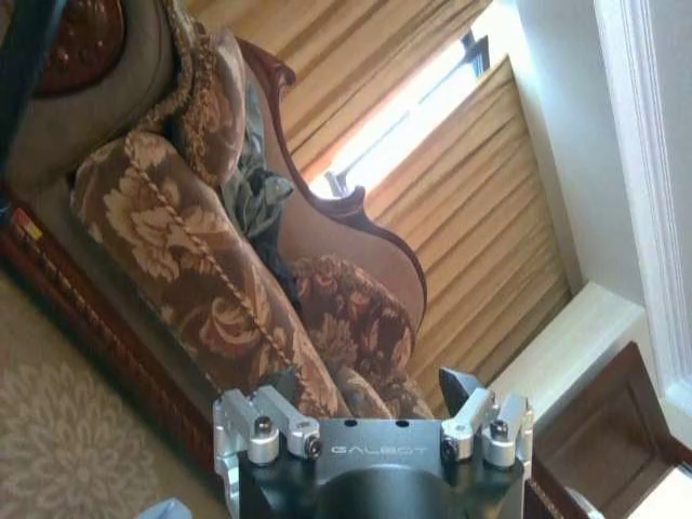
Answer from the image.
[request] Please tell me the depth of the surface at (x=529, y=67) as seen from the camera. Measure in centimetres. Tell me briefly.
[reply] The camera is separated from the surface at (x=529, y=67) by 251.9 centimetres.
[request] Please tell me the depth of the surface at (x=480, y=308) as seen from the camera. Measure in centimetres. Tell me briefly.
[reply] The camera is separated from the surface at (x=480, y=308) by 310.8 centimetres.
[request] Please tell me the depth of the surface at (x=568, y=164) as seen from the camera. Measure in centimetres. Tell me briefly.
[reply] The camera is separated from the surface at (x=568, y=164) by 260.2 centimetres.
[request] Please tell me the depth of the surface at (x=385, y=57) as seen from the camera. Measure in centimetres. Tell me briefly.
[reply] The camera is separated from the surface at (x=385, y=57) by 233.4 centimetres.
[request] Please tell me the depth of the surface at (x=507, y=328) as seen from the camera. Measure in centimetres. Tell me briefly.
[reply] The camera is separated from the surface at (x=507, y=328) by 323.2 centimetres.
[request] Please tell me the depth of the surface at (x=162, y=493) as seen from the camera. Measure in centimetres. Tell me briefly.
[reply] The camera is separated from the surface at (x=162, y=493) by 92.9 centimetres.
